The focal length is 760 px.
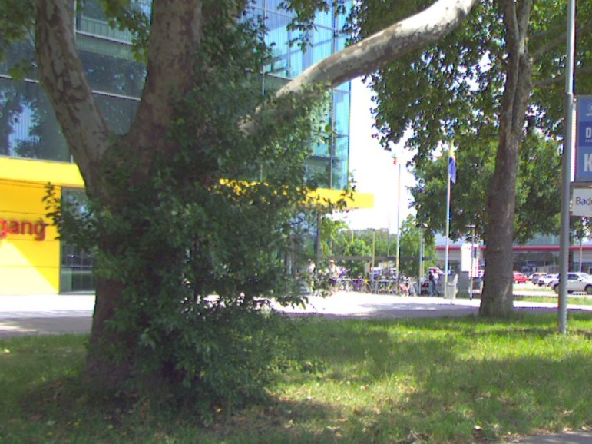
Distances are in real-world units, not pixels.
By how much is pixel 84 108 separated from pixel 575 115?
10058 mm

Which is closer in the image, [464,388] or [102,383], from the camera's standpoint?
[102,383]

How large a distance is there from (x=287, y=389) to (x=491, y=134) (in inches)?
591

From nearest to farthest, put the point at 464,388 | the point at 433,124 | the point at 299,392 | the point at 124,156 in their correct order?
the point at 124,156, the point at 299,392, the point at 464,388, the point at 433,124

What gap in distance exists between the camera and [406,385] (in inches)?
309

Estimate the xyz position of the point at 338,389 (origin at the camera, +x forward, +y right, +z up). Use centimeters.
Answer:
(735, 42, -157)

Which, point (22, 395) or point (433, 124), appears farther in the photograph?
point (433, 124)

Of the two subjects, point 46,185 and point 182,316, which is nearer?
point 182,316

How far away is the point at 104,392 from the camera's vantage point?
6214 mm

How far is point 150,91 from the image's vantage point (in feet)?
21.4

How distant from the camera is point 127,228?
587cm

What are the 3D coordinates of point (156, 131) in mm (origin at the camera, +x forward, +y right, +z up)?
(6400, -1141, 709)

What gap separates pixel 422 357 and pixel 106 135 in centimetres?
493

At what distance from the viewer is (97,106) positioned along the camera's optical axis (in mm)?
7174

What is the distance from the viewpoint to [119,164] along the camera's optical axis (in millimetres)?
6240

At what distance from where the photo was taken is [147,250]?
19.1ft

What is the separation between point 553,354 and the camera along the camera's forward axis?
1023 cm

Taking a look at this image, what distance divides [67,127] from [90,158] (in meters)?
0.38

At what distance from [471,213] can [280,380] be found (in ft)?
133

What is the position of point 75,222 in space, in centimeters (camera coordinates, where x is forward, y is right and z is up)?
(630, -179, -1)

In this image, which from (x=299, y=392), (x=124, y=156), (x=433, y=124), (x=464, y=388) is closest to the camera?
(x=124, y=156)

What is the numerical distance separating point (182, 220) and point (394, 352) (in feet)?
19.4

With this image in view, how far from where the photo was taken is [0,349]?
11.8 metres
